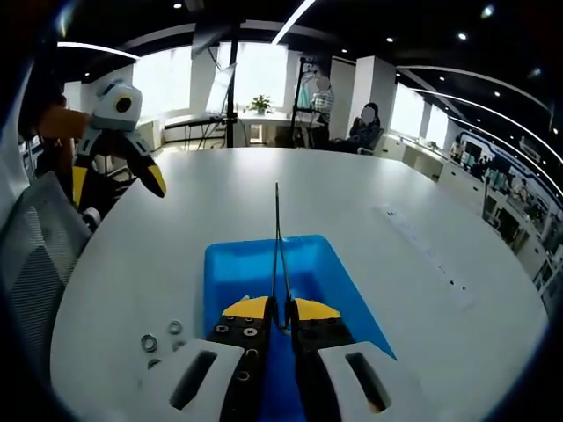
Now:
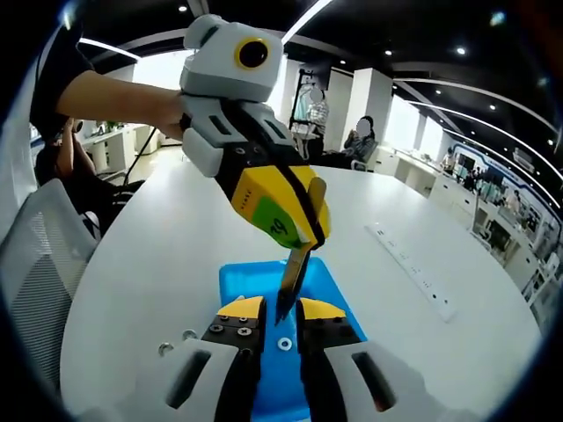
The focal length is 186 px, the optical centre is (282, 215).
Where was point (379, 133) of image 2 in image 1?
[384, 120]
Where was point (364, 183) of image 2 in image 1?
[371, 166]
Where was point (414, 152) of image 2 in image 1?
[421, 140]
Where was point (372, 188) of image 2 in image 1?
[380, 171]
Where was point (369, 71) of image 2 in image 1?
[371, 59]
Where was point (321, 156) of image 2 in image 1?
[326, 144]
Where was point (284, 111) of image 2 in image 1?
[287, 99]
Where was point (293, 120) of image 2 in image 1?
[296, 108]
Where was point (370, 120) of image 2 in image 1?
[375, 107]
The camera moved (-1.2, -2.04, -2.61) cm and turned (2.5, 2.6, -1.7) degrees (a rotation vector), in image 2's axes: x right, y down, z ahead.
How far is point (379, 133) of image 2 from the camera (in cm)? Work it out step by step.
Match in image 1: (384, 120)
Lens distortion: too large to triangulate
Estimated depth ≈ 356.2 cm
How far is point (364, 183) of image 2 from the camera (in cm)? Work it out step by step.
Match in image 1: (371, 166)
Lens distortion: too large to triangulate
Estimated depth ≈ 70.1 cm
